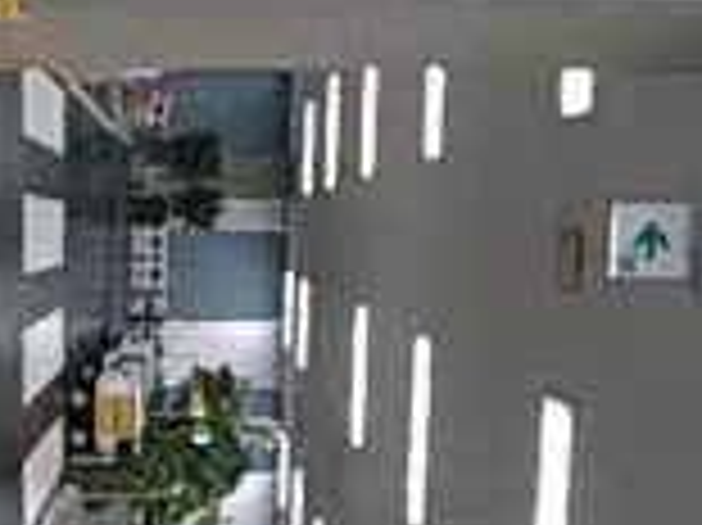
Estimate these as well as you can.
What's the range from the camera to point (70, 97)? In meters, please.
8.952 m

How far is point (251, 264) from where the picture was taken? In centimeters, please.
1511.1 cm

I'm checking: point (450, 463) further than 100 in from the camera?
yes

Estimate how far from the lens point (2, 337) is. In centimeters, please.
573.7 cm

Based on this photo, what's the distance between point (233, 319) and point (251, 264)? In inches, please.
34.5 in

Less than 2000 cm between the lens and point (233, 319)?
yes

